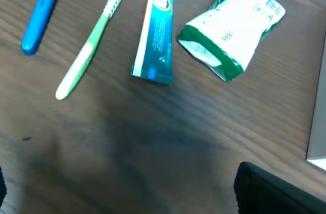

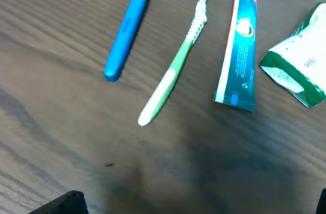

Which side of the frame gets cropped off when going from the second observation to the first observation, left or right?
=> Left
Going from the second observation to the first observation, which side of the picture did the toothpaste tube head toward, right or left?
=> Left
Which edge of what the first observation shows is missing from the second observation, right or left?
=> Right
